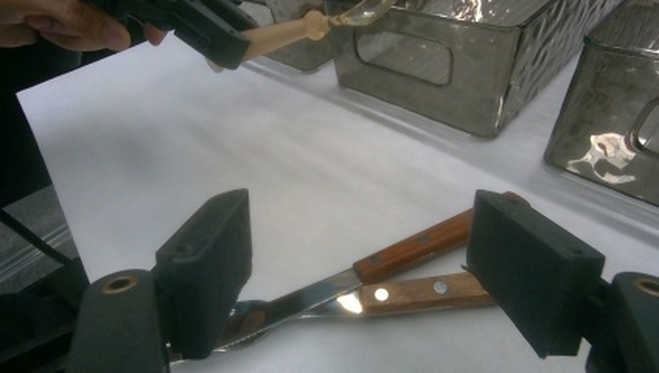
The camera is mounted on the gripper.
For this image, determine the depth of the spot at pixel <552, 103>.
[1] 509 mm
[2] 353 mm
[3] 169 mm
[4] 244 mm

[4]

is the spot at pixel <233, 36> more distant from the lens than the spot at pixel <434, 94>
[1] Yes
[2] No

[2]

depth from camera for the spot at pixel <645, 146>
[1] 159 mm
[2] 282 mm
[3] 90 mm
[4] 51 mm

[1]

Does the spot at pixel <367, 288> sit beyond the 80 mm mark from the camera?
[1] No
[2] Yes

[2]

